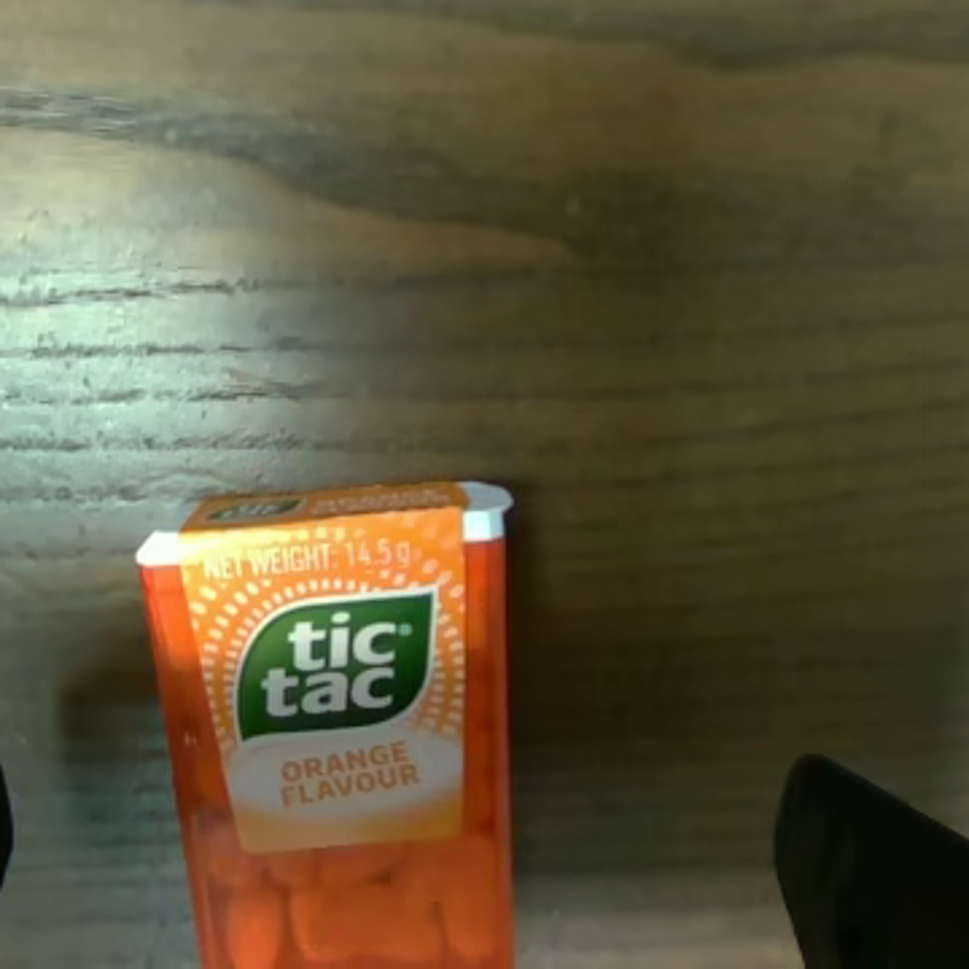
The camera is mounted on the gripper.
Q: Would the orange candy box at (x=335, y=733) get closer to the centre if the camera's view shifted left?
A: yes
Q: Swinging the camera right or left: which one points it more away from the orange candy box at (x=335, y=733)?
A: right
